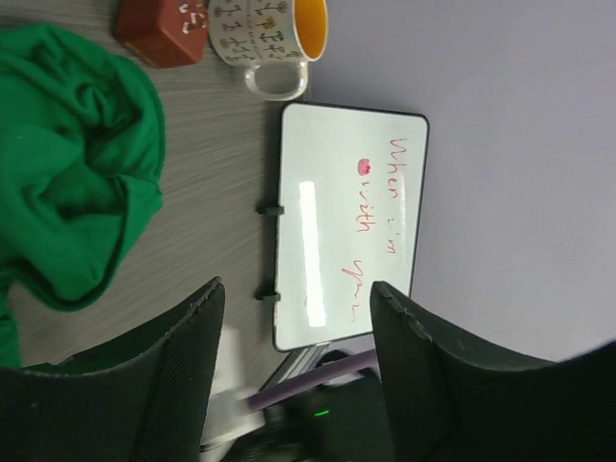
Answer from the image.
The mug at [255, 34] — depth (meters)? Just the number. 0.410
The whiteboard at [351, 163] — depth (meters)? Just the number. 0.630
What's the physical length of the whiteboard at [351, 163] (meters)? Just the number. 0.408
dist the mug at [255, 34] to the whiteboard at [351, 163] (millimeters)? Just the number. 274
